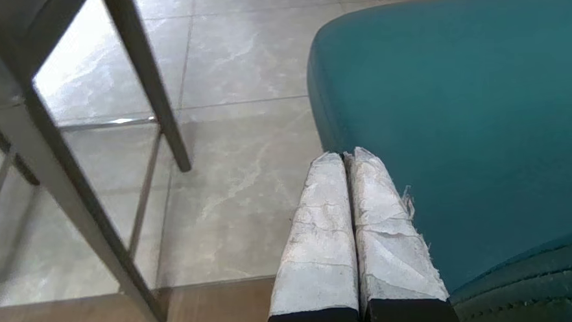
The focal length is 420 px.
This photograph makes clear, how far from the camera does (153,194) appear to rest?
108.0 cm

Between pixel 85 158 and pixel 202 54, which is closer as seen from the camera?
pixel 85 158

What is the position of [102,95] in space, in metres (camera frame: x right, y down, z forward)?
(-0.589, -0.212, 1.412)

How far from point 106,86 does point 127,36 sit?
2.271 ft

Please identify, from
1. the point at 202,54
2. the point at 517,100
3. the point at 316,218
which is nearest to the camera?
the point at 316,218

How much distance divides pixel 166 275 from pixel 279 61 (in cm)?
85.9

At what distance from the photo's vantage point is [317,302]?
80 mm

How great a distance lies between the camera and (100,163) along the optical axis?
3.841 feet

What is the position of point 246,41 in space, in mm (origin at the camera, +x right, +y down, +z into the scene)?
(-138, -439, 1597)

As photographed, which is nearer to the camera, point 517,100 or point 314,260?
point 314,260

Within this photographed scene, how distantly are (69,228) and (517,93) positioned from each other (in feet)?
3.346

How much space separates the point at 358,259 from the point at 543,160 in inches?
7.59

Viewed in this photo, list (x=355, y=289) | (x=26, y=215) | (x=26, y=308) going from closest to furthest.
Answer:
1. (x=355, y=289)
2. (x=26, y=308)
3. (x=26, y=215)

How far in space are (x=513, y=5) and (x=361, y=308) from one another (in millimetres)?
364

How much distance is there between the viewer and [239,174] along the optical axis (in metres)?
1.112

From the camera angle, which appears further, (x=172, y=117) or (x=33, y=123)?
(x=172, y=117)

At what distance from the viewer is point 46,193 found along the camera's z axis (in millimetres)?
1103

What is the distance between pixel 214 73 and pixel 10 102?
3.407 ft

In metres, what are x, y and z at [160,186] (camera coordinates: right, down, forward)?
(-0.318, 0.067, 1.100)

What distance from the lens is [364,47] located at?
33.9 centimetres

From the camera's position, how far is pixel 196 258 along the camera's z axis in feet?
3.074

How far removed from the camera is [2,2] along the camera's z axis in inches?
19.96

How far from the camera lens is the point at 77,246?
0.977 meters
